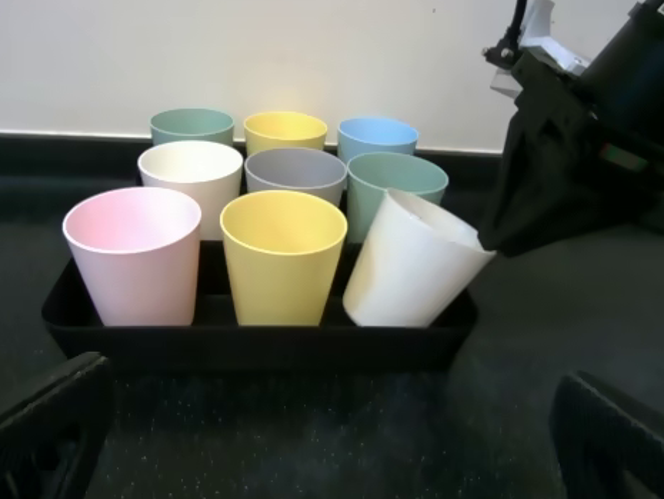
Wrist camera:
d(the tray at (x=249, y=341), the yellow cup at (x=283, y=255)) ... 6.0 centimeters.
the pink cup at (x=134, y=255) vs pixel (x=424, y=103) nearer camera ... The pink cup at (x=134, y=255).
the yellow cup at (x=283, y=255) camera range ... 23.9 centimeters.
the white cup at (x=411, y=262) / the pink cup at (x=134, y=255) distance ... 14.7 centimeters.
